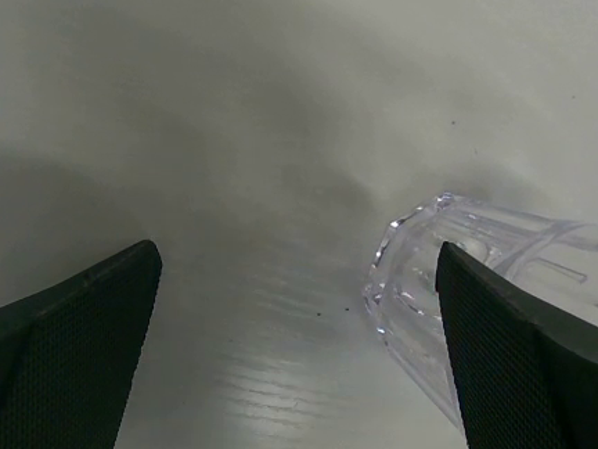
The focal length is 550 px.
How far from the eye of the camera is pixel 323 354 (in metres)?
0.19

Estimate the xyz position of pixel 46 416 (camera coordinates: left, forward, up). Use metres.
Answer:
(0.041, 0.091, -0.031)

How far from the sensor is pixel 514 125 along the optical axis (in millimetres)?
201

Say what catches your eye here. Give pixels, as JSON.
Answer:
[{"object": "small clear cup", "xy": [554, 252]}]

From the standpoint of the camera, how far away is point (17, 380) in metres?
0.08

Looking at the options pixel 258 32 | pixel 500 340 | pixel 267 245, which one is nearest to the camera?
pixel 500 340

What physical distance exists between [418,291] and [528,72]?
0.299 feet

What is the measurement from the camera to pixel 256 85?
0.15 meters

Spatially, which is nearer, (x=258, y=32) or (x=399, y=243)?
(x=258, y=32)

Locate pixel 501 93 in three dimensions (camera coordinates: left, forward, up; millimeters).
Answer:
(-74, 193, 48)

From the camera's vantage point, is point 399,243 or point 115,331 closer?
point 115,331

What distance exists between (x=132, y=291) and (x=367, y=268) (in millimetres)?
87

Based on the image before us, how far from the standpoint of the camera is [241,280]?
0.17m

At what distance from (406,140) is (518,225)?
0.07 metres

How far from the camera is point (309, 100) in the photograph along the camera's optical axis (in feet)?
0.52

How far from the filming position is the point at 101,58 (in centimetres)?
12.9

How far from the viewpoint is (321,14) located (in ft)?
0.49

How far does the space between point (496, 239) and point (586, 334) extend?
0.443 ft
